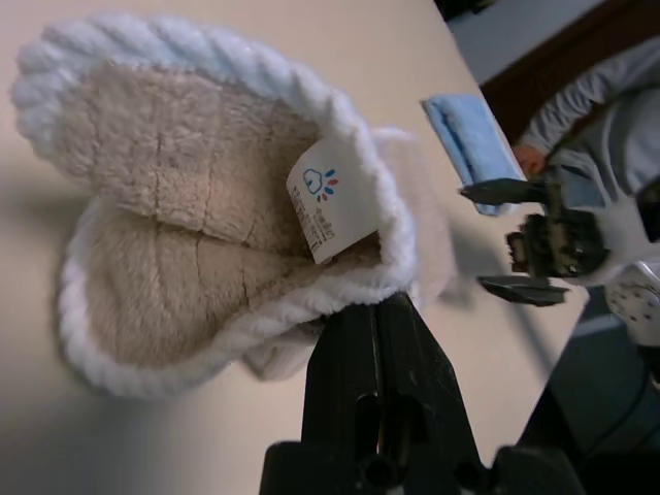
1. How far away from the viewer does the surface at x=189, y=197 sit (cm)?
12.6
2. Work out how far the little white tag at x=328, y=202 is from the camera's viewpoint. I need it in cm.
10.3
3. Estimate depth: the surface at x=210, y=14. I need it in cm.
28.4
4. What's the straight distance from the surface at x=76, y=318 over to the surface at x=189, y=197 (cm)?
6.6
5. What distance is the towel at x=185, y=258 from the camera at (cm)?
12.6
